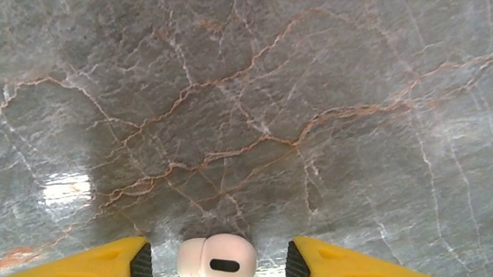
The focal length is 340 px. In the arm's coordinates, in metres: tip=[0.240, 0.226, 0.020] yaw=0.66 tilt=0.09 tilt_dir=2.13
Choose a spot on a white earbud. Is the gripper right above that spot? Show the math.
White earbud: pixel (219, 261)
Spot straight below the gripper: (219, 251)
Offset right in the picture ≈ 0.000 m
Offset up in the picture ≈ -0.001 m
Picture right, in the arm's axes = (cos(yaw), sin(yaw)) = (cos(0.66), sin(0.66)) = (0.790, 0.613)
Picture up, in the arm's axes = (-sin(yaw), cos(yaw)) = (-0.613, 0.790)
Move = offset right × picture right + offset up × picture up = 0.000 × (0.790, 0.613) + (-0.001) × (-0.613, 0.790) = (0.001, -0.001) m
Target = tip + move = (0.240, 0.226) + (0.001, -0.001) = (0.241, 0.225) m
Distance to move = √(0.001² + (-0.001)²) = 0.001 m
Lined up (within 0.02 m)? 0.001 < 0.02, so yes
